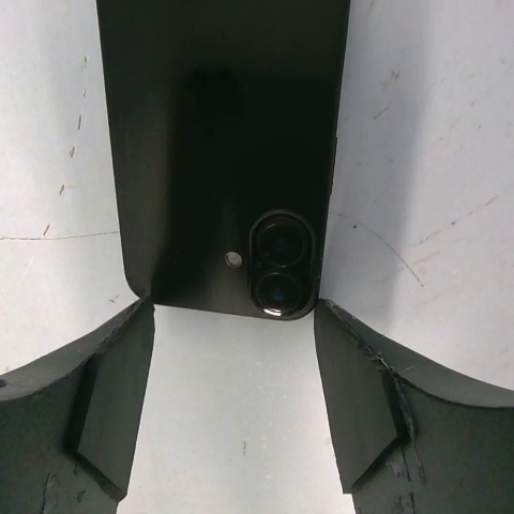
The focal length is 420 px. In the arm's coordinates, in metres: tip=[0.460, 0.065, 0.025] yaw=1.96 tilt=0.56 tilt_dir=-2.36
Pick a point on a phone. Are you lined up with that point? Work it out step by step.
Phone: pixel (224, 86)
Where the gripper would land: (233, 306)
Error right in the picture ≈ 0.000 m
Error up in the picture ≈ 0.073 m
Picture right, in the arm's axes = (cos(yaw), sin(yaw)) = (cos(1.96), sin(1.96)) = (-0.379, 0.925)
Picture up, in the arm's axes = (-sin(yaw), cos(yaw)) = (-0.925, -0.379)
Move = error right × picture right + error up × picture up = 0.000 × (-0.379, 0.925) + 0.073 × (-0.925, -0.379) = (-0.068, -0.028) m
New position = tip + move = (0.460, 0.065) + (-0.068, -0.028) = (0.392, 0.037) m
Distance to move = √((-0.068)² + (-0.028)²) = 0.074 m
Lined up (within 0.02 m)? 0.074 ≥ 0.02, so no
